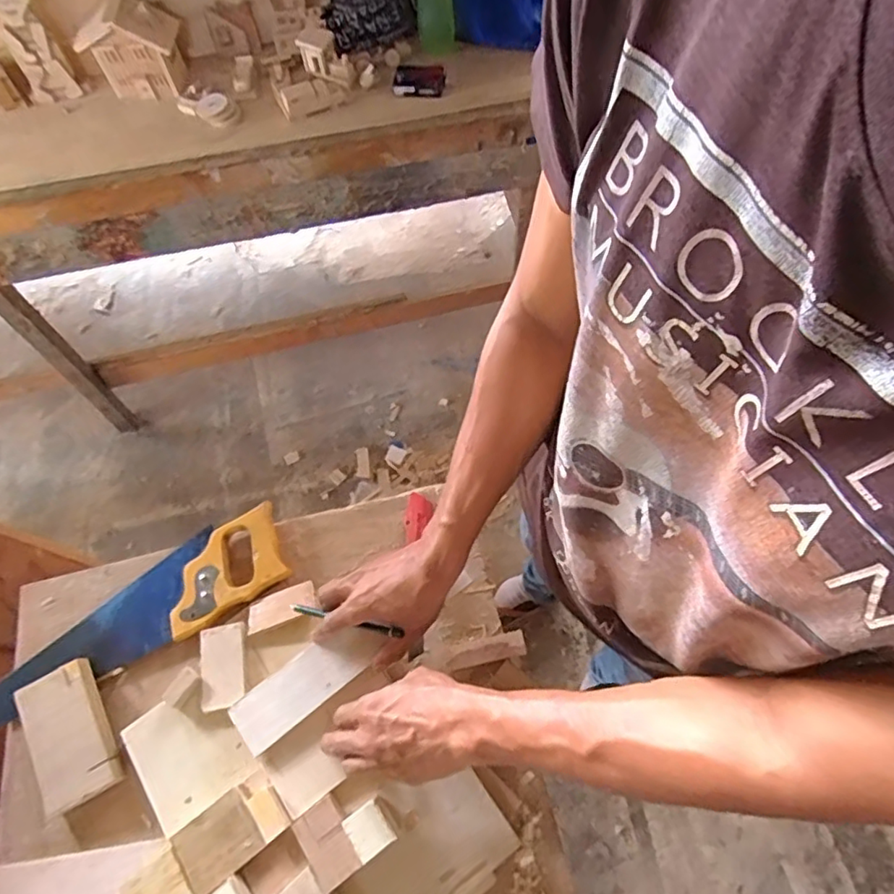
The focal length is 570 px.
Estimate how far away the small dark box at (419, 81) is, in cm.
105.2
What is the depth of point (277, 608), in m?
0.621
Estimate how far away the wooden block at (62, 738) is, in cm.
58.5
